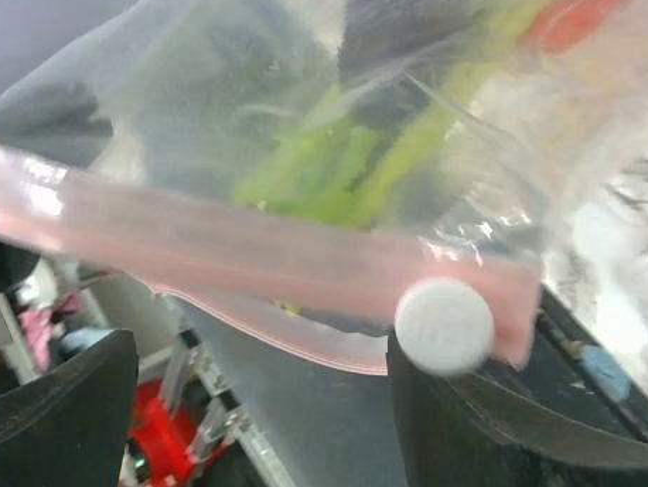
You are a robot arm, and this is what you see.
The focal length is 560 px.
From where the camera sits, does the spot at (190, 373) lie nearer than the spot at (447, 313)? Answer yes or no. no
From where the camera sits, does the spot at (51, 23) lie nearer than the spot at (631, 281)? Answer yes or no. no
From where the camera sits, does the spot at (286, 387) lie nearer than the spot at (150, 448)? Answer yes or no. yes
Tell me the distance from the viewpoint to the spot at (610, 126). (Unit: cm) 30.8 centimeters
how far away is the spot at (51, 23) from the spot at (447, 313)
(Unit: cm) 66.0 centimeters
